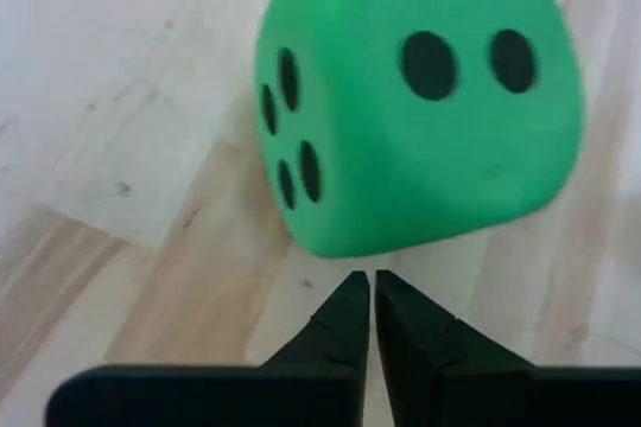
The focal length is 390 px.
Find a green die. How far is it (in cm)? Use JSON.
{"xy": [420, 96], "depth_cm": 8.5}
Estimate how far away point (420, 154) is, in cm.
8.5
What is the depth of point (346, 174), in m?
0.09
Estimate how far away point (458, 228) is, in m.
0.09
